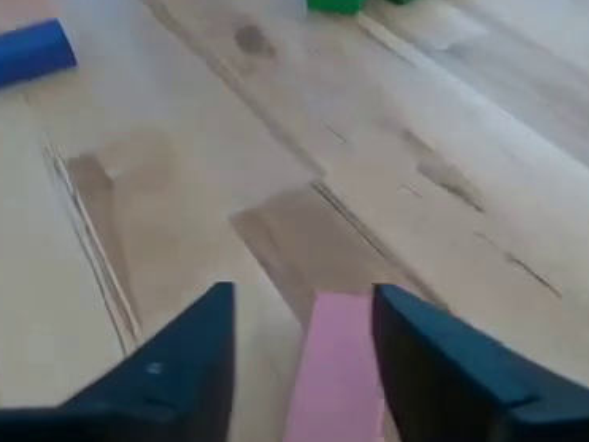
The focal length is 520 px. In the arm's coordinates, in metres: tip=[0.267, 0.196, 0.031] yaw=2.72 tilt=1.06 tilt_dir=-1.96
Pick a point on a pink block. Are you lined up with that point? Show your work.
Pink block: pixel (335, 390)
Where the gripper would land, going straight down: (315, 385)
Error right in the image ≈ 0.005 m
Error up in the image ≈ -0.002 m
Image right, in the arm's axes = (cos(yaw), sin(yaw)) = (cos(2.72), sin(2.72)) = (-0.912, 0.409)
Image up, in the arm's axes = (-sin(yaw), cos(yaw)) = (-0.409, -0.912)
Move = error right × image right + error up × image up = 0.005 × (-0.912, 0.409) + (-0.002) × (-0.409, -0.912) = (-0.004, 0.004) m
Target = tip + move = (0.267, 0.196) + (-0.004, 0.004) = (0.263, 0.200) m
Distance to move = √((-0.004)² + 0.004²) = 0.006 m
Lined up (within 0.02 m)? 0.006 < 0.02, so yes
